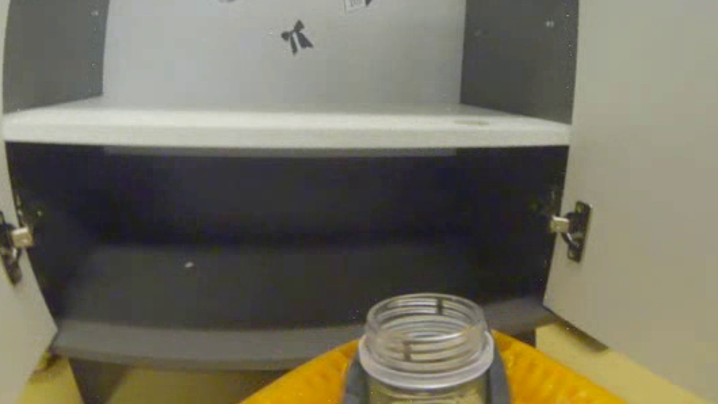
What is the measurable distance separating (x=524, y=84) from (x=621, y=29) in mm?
168

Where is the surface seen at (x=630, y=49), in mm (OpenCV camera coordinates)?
(221, -133, 281)

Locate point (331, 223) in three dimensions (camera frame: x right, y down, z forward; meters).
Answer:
(-0.040, 0.035, 0.627)

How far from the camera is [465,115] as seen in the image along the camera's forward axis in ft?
1.455

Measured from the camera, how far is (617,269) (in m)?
0.328

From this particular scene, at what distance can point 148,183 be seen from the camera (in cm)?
54.5

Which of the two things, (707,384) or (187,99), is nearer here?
(707,384)

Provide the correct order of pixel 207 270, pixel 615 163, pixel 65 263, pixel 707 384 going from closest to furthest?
pixel 707 384, pixel 615 163, pixel 65 263, pixel 207 270

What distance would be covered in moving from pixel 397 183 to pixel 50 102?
474 mm

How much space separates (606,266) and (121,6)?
0.661m

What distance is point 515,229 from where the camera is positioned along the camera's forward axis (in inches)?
19.01

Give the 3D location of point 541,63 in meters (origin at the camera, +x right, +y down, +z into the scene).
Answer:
(0.198, -0.167, 0.417)

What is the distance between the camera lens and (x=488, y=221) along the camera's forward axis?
0.541 metres

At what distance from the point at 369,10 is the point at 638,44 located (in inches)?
15.25

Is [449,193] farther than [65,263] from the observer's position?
Yes

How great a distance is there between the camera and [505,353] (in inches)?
5.01

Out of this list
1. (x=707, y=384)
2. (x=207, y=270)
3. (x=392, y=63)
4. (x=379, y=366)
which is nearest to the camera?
(x=379, y=366)

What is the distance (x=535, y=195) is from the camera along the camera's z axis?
1.438 ft

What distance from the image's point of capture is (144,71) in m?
0.506

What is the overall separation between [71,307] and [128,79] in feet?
1.106

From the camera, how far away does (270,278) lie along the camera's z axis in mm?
499

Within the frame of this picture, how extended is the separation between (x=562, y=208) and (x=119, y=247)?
53.3 centimetres
